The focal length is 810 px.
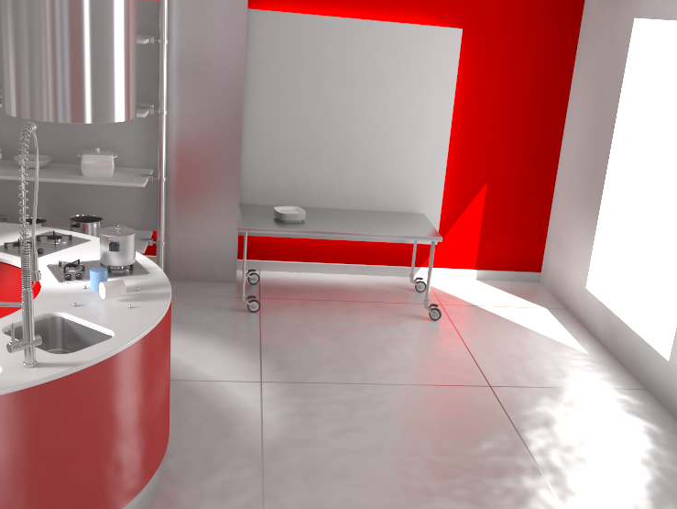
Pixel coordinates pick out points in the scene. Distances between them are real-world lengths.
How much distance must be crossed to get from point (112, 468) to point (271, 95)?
12.2 ft

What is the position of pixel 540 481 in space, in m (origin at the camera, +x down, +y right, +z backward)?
(1.21, 1.07, -4.25)

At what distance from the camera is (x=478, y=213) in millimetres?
7273

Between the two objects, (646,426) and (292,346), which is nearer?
(646,426)

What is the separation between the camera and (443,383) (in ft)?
17.4

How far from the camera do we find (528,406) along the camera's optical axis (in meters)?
5.07

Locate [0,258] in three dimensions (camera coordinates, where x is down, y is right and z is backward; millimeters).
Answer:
(20, -1775, -4359)

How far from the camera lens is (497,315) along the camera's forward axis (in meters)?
6.60

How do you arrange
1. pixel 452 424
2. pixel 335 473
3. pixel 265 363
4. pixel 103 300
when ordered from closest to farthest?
pixel 103 300 → pixel 335 473 → pixel 452 424 → pixel 265 363

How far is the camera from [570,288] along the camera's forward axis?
268 inches

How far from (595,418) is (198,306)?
3044 mm

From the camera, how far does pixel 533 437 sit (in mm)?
4698

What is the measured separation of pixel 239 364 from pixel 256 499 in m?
1.52

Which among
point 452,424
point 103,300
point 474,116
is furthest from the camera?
point 474,116

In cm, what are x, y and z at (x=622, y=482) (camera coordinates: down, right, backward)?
(123, 153, -430)

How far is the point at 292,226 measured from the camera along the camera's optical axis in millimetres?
6155

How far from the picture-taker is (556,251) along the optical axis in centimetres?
716

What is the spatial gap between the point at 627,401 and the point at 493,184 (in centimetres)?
257

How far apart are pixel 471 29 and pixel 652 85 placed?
1.58 m

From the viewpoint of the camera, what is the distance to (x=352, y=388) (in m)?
5.15

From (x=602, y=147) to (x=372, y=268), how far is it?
225 centimetres

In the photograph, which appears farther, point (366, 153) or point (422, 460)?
point (366, 153)

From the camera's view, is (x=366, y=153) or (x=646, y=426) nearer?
(x=646, y=426)
